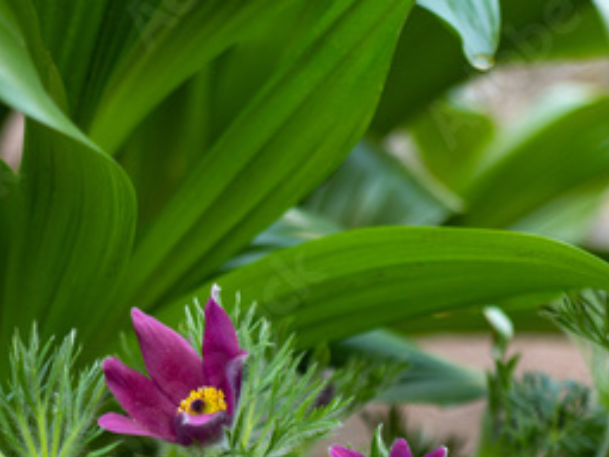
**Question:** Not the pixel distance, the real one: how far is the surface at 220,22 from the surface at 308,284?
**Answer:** 101 mm

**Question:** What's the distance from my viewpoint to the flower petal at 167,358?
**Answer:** 480 mm

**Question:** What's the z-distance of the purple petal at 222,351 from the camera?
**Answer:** 473 mm

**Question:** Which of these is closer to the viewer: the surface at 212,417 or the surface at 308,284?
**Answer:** The surface at 212,417

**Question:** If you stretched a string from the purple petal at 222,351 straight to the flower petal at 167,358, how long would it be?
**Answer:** 18 mm

